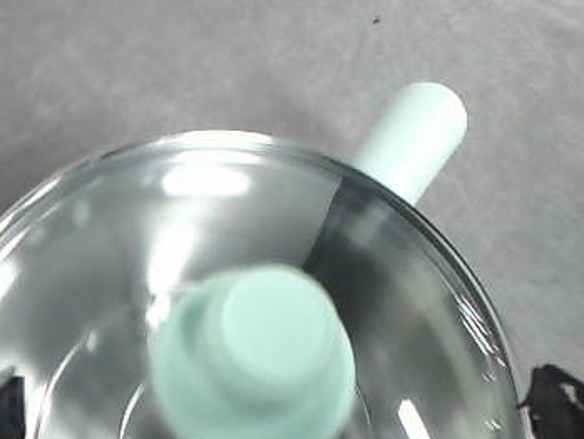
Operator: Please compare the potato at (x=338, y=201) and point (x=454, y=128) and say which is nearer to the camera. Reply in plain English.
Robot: This image doesn't seem to have a potato in it.
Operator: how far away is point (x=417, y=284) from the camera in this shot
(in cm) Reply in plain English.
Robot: Roughly 23.2 centimetres from the viewpoint.
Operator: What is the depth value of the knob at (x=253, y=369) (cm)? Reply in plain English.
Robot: Roughly 16.2 centimetres.
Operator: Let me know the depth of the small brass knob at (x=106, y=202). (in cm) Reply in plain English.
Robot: I'd need a view that shows the small brass knob, and this one doesn't.
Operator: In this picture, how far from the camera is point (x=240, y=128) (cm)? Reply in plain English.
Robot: Approximately 42.1 centimetres.
